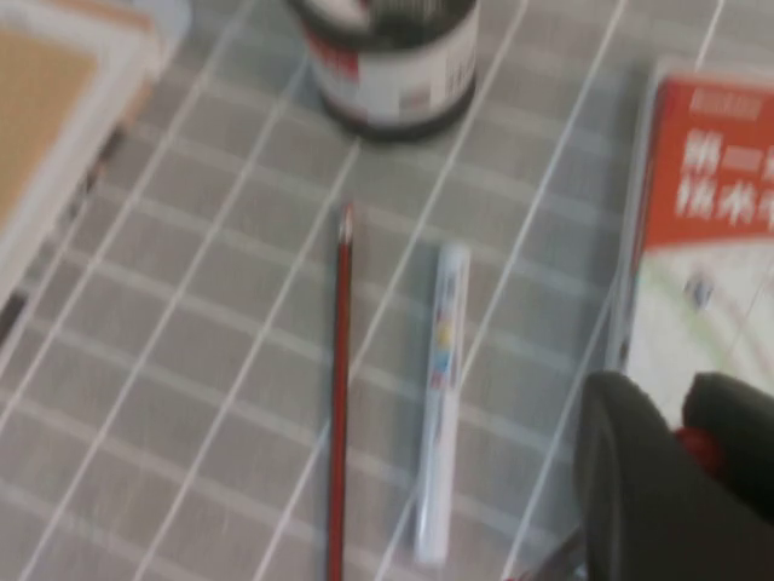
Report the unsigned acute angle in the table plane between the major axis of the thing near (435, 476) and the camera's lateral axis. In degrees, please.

84°.

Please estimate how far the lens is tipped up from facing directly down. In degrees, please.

19°.

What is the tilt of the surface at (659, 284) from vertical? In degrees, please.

90°.

